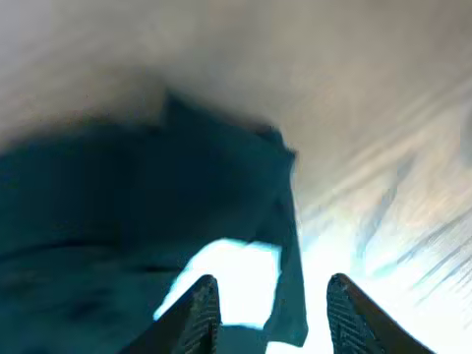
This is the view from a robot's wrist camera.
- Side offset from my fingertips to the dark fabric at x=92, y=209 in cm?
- Looks like 13.1 cm to the left.
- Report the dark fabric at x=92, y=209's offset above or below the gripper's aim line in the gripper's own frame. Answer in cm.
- It's 5.0 cm down.
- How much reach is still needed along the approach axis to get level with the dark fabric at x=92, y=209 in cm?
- Close to 12.4 cm.
